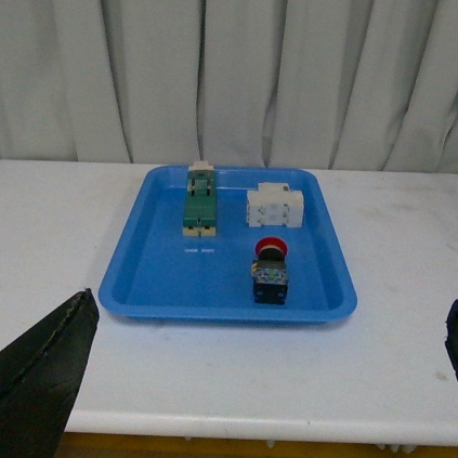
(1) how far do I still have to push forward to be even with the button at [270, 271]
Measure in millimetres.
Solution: I'd say 292mm.
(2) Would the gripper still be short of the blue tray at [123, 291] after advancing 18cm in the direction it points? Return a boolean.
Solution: true
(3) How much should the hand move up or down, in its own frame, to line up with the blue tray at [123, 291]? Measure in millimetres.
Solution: Shift 246mm down.
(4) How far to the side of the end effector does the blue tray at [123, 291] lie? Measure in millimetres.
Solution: Around 119mm to the left.
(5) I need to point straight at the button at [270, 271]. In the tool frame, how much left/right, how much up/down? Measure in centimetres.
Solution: It's 3.9cm to the right and 22.7cm down.
